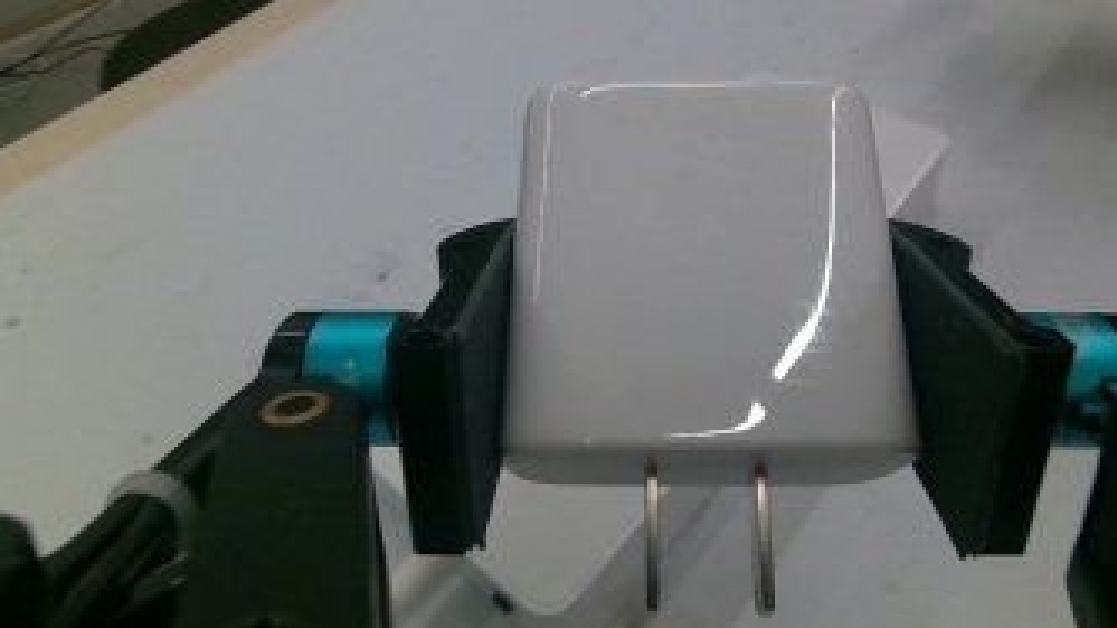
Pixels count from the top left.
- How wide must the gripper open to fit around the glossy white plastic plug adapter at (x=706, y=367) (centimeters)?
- 4.9 cm
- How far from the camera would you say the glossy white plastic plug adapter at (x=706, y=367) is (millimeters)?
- 89 mm
